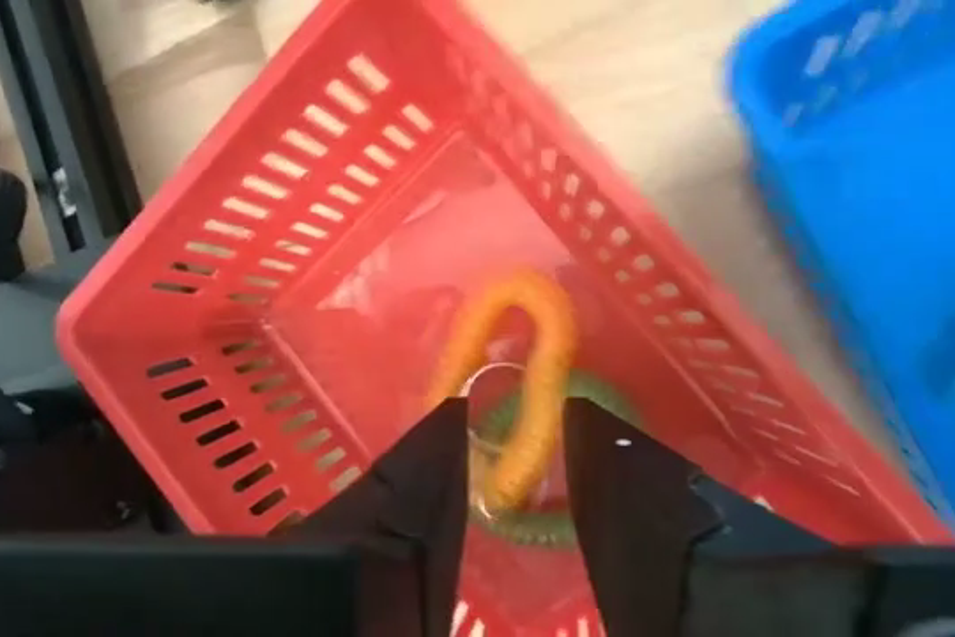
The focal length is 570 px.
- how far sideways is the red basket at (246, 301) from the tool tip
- left by 7.3 cm
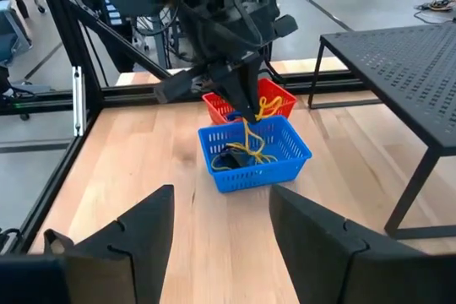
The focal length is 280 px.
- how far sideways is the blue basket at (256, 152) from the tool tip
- right by 8.2 cm
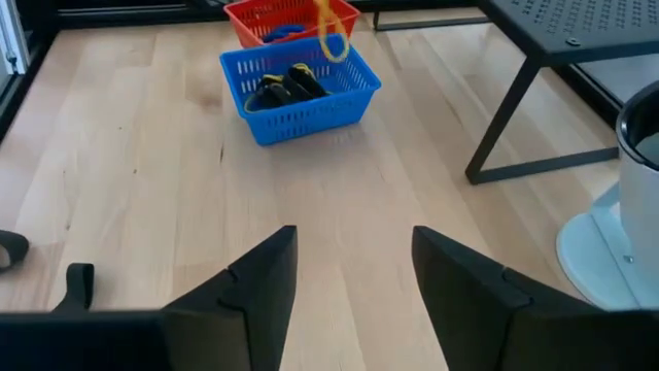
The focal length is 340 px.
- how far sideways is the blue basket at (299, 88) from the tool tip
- left by 4.4 cm
